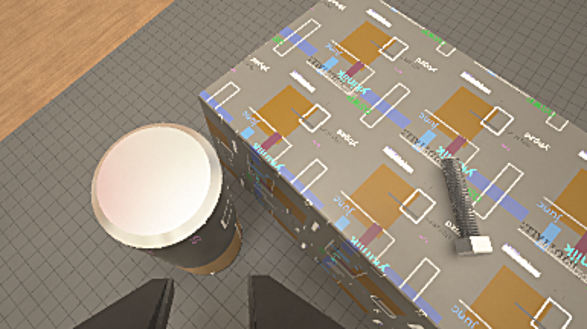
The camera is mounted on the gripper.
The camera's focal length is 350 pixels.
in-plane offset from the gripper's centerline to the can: 1.8 cm to the left / 1.0 cm up
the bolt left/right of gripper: Right
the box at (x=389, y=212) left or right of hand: Right
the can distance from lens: 13.3 cm
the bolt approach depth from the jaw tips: 4.6 cm
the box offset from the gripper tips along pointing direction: 5.6 cm
